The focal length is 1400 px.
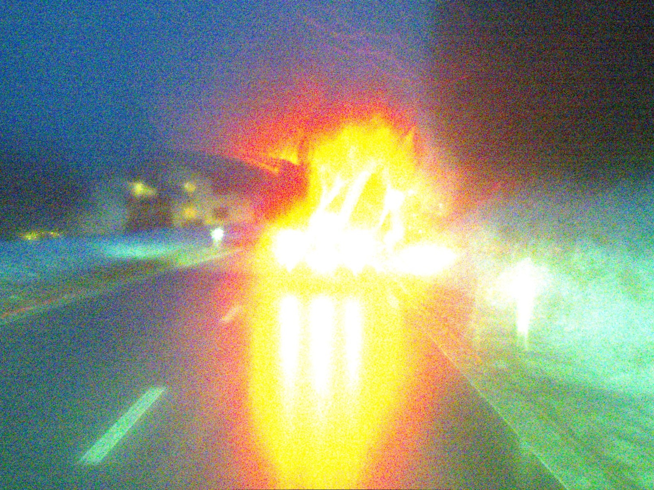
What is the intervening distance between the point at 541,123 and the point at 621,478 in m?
34.6

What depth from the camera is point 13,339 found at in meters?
16.7

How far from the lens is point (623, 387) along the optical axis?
13.3m

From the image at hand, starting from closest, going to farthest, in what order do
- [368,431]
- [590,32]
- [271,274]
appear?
[368,431] → [271,274] → [590,32]

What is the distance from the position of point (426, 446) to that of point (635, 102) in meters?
16.9

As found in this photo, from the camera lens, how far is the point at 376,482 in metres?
8.04

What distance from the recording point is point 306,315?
96.8ft

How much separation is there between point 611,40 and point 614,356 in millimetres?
17283

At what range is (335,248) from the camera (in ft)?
96.6

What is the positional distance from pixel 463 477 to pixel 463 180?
57049 mm

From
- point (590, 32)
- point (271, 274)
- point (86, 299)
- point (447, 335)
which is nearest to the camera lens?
point (447, 335)

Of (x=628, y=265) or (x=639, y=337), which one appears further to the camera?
(x=628, y=265)

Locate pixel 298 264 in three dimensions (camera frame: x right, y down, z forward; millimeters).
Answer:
(-610, 417, 29537)

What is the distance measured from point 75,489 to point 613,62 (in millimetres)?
23420

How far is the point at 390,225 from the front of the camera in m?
64.9

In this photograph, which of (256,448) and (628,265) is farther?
(628,265)

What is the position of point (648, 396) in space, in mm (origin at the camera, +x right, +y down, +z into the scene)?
(2957, 1386, 12868)

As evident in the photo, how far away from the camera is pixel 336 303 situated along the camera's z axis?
29.4 metres

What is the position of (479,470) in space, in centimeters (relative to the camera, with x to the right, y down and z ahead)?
(92, 135, 843)

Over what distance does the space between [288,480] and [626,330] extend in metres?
8.58

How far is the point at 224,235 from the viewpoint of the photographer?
6352cm

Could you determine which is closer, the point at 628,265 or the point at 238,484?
the point at 238,484

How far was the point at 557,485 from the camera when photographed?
8.04 meters
